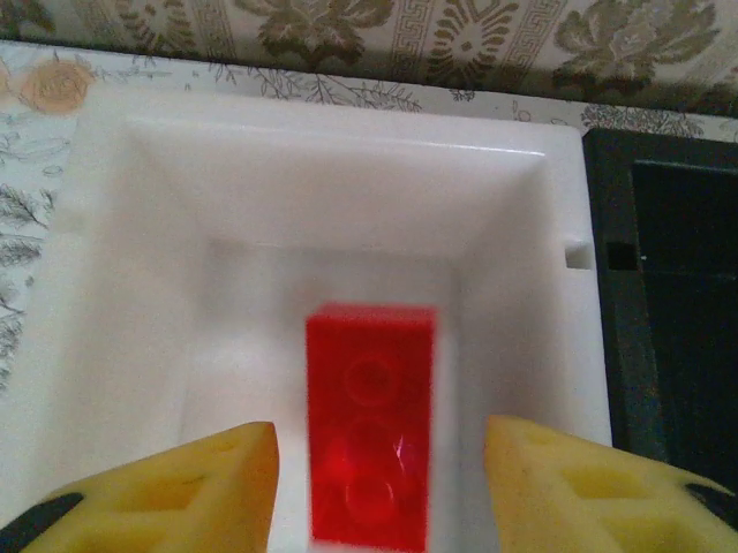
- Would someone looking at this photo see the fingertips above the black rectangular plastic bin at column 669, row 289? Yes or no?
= no
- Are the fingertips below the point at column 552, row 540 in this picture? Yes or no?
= no
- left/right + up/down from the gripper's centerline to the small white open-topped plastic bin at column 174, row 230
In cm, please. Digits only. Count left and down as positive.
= [+6.2, -2.6]
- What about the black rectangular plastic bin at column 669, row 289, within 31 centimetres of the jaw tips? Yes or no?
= yes
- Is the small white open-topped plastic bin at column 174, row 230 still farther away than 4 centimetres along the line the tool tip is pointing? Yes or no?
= yes
